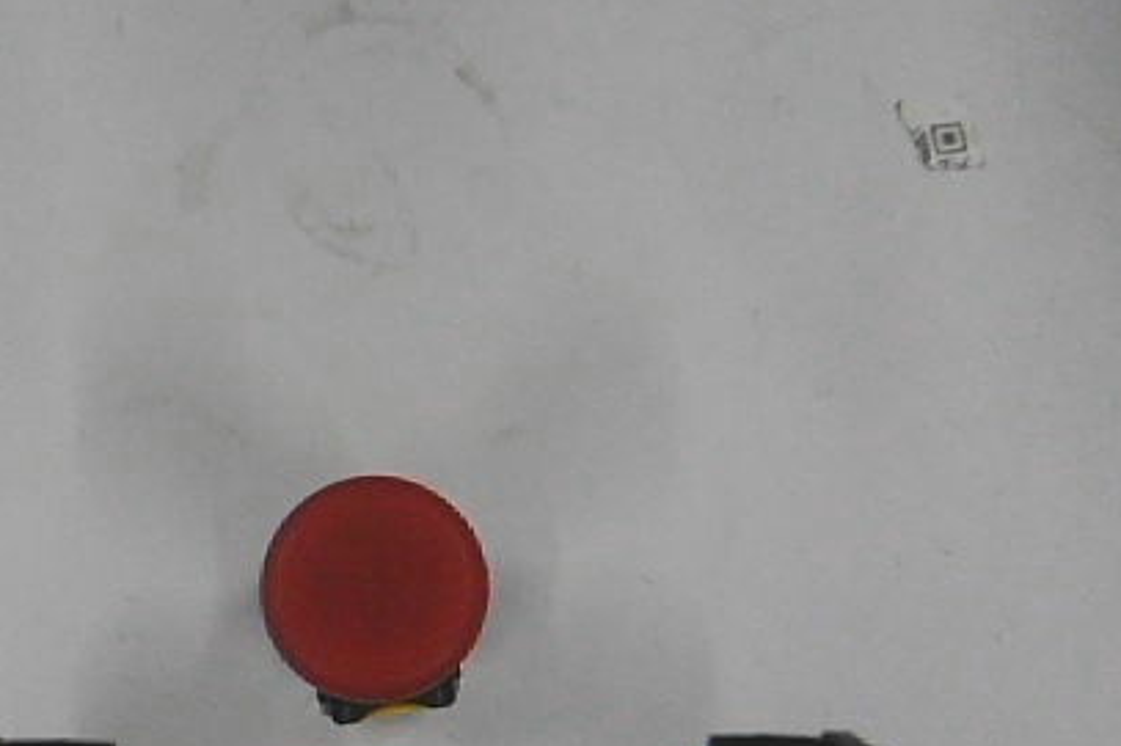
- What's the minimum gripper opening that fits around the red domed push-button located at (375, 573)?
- 1.5 inches
